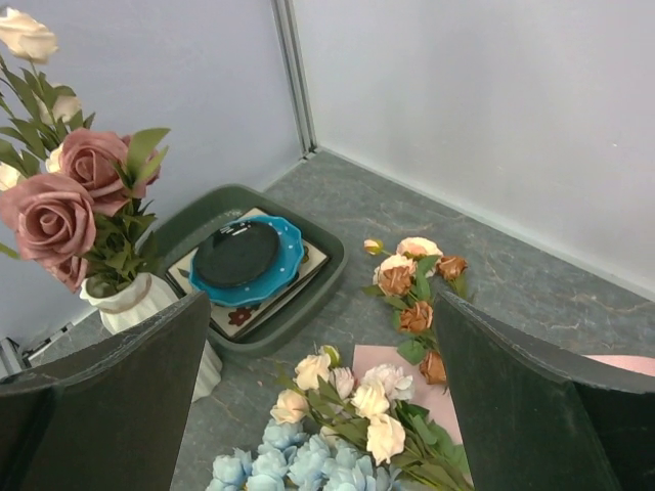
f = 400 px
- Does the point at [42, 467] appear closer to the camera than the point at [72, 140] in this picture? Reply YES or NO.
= YES.
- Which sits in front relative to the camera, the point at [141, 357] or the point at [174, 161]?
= point at [141, 357]
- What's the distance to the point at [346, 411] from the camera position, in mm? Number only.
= 465
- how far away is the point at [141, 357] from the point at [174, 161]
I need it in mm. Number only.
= 744
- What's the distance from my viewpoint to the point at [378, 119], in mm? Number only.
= 792
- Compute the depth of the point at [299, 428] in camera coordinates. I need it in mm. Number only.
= 485
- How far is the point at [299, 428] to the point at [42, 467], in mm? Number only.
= 461
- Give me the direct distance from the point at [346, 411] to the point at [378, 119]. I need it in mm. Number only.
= 558
